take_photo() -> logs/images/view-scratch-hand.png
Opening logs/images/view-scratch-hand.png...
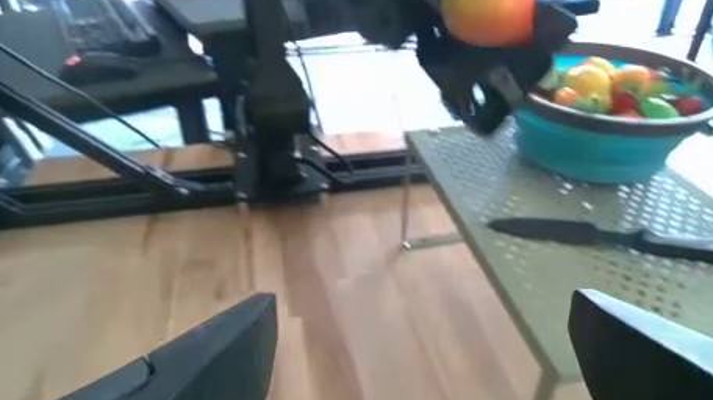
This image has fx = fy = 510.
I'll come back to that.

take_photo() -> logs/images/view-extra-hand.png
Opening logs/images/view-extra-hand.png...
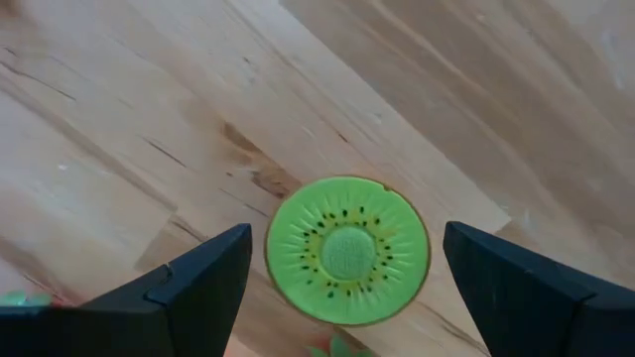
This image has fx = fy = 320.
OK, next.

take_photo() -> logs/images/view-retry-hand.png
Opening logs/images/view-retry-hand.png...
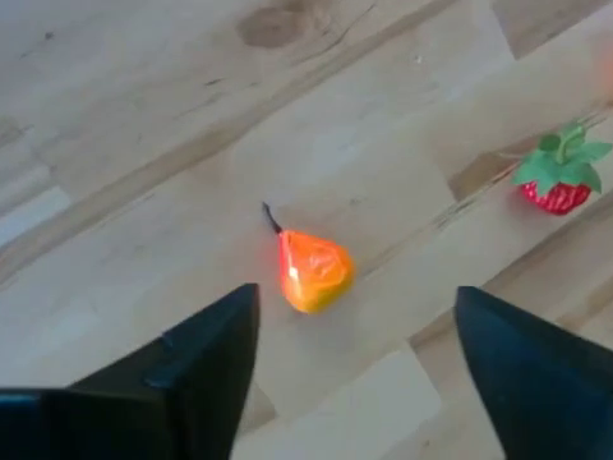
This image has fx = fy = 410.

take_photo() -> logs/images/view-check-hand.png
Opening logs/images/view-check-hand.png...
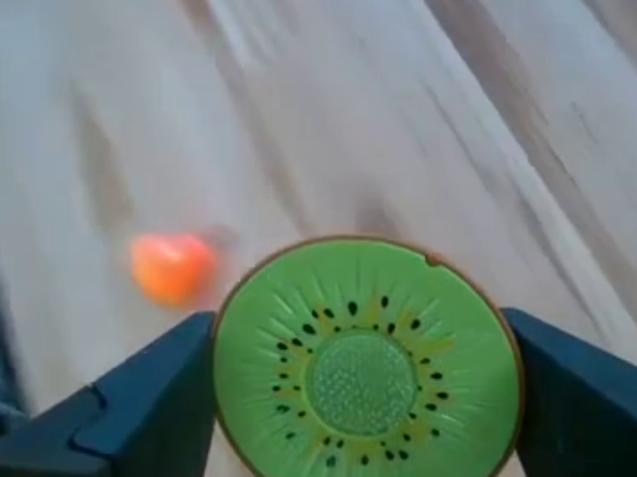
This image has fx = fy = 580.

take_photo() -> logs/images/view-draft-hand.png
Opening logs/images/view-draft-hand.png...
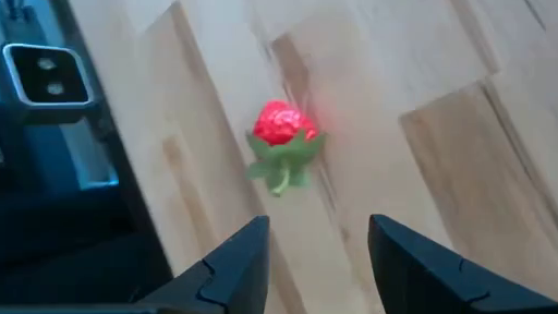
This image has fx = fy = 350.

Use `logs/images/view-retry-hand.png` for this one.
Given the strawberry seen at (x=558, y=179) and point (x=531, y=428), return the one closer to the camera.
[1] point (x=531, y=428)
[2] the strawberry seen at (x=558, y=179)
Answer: 1
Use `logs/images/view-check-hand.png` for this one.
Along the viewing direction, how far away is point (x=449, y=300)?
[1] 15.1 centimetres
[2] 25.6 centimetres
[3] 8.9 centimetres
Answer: 3
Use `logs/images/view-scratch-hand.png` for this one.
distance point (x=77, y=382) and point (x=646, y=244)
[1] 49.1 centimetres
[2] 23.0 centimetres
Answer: 1
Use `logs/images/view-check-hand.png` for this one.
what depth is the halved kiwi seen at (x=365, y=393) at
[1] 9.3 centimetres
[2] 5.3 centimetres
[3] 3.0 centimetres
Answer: 1
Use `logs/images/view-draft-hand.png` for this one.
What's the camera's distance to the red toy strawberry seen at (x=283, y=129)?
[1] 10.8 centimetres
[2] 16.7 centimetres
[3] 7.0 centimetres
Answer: 2
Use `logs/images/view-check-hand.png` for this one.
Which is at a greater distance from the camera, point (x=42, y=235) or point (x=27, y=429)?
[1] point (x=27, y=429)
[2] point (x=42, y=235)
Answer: 2
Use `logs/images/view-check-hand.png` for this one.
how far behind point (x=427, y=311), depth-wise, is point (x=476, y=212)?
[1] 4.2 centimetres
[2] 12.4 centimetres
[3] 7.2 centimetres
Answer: 2
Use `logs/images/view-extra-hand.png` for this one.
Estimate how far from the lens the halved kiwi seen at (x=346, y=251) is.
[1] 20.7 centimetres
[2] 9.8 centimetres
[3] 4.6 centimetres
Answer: 2
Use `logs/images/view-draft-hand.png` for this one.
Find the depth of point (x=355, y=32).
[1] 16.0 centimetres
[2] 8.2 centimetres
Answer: 1
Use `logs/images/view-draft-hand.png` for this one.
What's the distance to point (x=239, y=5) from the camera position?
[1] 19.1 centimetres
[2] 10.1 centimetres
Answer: 1
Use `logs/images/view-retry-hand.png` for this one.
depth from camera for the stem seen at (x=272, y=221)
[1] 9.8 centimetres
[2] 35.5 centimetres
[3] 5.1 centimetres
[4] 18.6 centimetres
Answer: 4
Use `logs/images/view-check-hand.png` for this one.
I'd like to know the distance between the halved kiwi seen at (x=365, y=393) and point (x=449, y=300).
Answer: 2.0 centimetres
